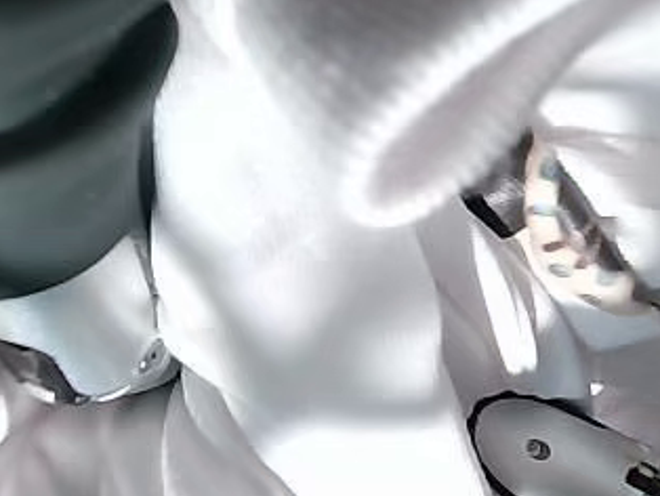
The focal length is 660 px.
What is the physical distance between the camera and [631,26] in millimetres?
81

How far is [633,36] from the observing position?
0.084m

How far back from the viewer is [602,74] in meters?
0.092

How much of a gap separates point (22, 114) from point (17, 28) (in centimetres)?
1.2

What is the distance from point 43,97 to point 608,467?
0.133 m

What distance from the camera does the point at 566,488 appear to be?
0.145m

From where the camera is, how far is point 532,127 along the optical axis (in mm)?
96

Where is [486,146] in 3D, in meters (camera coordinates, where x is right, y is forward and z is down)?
(0.018, 0.081, -0.012)

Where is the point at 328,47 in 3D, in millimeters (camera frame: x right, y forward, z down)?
(0, 80, -24)

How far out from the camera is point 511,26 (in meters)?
0.069

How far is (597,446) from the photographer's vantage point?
148mm

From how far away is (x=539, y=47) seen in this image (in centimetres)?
7.6

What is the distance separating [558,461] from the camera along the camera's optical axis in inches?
5.81

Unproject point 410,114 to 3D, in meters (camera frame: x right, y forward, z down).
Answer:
(0.010, 0.084, -0.017)
